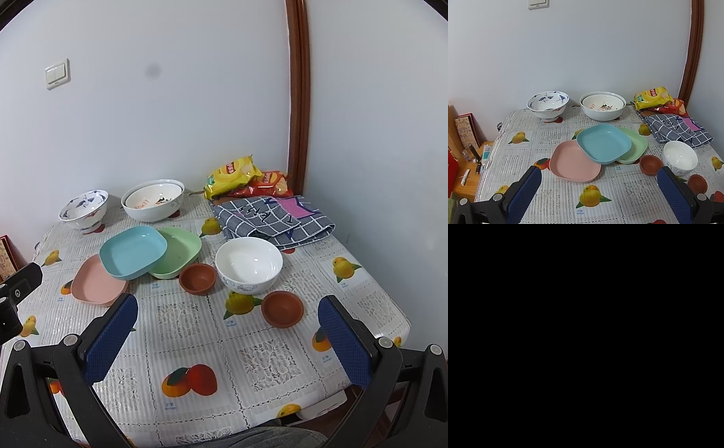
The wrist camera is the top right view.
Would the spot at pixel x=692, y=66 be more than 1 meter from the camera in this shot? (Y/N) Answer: N.
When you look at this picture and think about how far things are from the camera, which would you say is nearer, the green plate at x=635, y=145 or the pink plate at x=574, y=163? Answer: pink plate
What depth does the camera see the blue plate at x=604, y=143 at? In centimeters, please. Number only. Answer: 41.1
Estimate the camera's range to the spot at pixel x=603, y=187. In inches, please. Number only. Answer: 12.7
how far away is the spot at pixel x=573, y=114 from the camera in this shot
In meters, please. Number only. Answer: 0.621
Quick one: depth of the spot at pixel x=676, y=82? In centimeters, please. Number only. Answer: 69.5
